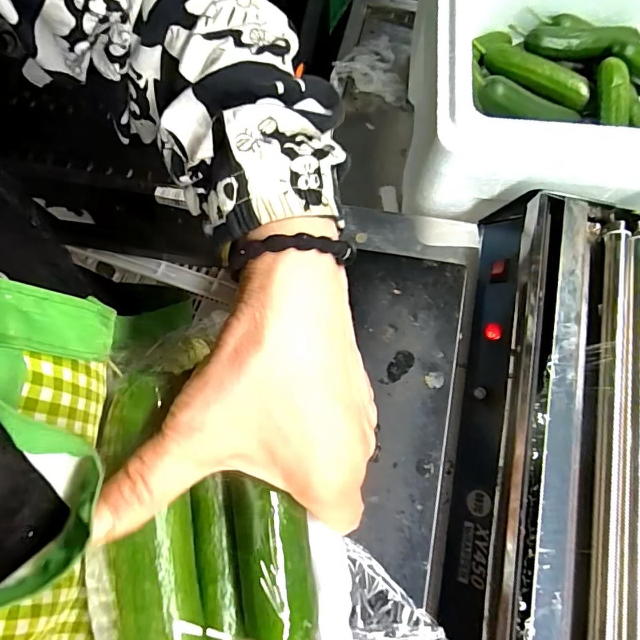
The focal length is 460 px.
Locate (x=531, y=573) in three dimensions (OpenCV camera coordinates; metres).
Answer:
(0.124, 0.149, 0.268)

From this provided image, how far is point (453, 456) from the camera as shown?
0.351m

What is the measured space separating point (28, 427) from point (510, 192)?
37.1 centimetres

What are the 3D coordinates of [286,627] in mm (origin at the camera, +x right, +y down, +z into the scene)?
(-14, 124, 184)

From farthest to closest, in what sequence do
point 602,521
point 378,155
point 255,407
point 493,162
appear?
1. point 378,155
2. point 493,162
3. point 602,521
4. point 255,407

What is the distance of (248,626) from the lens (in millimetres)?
192

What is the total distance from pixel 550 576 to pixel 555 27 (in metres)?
0.525

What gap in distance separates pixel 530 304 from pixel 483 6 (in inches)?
15.40

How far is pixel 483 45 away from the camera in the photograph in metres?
0.510

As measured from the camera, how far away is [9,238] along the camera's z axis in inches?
6.80

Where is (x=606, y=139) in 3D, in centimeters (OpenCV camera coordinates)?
(20.7, -13.1, 33.0)

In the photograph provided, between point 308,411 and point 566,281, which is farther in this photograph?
point 566,281

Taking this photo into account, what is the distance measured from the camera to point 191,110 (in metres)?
0.196

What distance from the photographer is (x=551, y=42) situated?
1.584ft

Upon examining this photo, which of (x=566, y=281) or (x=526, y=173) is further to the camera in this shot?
(x=526, y=173)

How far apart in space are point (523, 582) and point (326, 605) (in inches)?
5.32

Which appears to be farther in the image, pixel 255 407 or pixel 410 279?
pixel 410 279

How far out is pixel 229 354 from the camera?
0.175m

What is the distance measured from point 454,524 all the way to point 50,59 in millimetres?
376

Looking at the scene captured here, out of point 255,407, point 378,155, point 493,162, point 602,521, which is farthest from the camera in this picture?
point 378,155

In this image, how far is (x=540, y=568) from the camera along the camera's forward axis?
27.2 centimetres

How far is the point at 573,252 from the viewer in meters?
0.326

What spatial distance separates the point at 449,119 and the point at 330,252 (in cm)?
21.4
